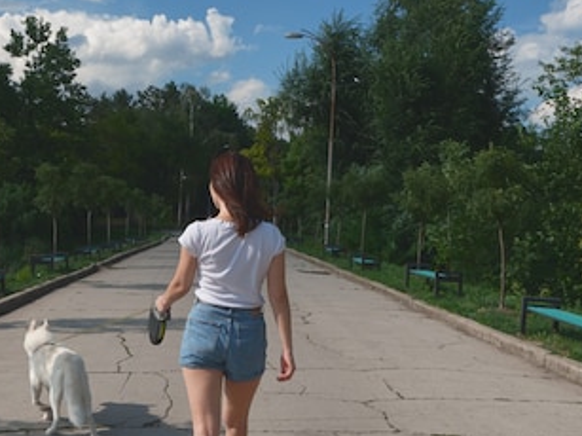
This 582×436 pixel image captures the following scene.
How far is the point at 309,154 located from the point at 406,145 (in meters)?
7.16

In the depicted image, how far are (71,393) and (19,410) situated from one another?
1146mm

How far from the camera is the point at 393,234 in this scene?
3135 centimetres

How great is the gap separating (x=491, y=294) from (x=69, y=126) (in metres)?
41.9

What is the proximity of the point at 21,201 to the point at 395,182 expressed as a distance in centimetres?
2083

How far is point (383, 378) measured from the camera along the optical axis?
8.16m

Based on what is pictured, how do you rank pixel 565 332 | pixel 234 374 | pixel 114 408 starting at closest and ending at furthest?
pixel 234 374
pixel 114 408
pixel 565 332

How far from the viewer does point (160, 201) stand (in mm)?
73559

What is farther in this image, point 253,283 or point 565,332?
point 565,332

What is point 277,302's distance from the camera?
3810 mm

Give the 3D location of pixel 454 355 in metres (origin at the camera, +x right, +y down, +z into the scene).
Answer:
(2.06, 1.75, 9.86)

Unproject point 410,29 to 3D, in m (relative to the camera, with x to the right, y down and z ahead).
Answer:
(5.80, -9.24, 38.27)

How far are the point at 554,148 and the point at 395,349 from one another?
11.4 metres

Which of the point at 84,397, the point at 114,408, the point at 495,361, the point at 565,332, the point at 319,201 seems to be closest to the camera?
the point at 84,397

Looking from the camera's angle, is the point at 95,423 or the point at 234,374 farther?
the point at 95,423

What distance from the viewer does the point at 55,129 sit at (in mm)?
51434

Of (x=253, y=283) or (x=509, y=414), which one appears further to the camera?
(x=509, y=414)

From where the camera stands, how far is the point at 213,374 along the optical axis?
3600 millimetres

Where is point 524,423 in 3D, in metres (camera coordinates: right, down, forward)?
(1.92, 1.70, 6.45)

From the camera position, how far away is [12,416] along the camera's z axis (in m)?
5.96

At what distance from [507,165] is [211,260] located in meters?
11.2

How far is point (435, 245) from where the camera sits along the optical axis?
22.8 meters

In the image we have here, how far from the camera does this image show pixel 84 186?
99.2 feet
